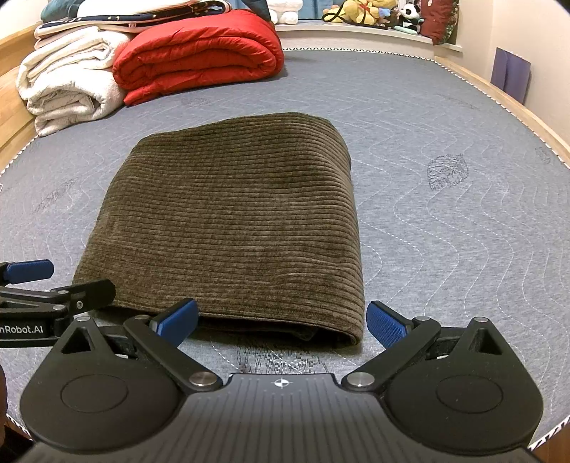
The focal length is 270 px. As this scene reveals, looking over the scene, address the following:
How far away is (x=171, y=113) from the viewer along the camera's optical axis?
647mm

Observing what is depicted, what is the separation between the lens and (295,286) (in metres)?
0.19

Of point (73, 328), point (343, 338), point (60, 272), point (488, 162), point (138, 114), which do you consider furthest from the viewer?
point (138, 114)

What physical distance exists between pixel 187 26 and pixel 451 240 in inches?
37.89

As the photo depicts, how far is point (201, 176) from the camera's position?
0.872 feet

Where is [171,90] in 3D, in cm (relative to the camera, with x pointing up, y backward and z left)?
(56.2, -80.8, 42.8)

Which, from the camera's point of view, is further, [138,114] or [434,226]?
[138,114]

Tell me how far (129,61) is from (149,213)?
0.86 meters

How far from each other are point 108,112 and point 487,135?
4.102 ft

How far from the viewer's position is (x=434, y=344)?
0.256ft

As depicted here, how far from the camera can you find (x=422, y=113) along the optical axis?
54.6 centimetres

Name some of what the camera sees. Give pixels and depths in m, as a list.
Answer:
- rolled red quilt [203,53]: 0.703 m
- grey quilted mattress [445,232]: 0.282 m

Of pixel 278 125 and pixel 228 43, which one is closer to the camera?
pixel 278 125

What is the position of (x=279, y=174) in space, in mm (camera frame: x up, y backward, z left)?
(66, -255, 8)

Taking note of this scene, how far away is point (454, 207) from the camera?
312 millimetres

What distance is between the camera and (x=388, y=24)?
43.89 inches

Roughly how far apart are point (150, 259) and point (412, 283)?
24.5cm

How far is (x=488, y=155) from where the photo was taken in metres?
0.42
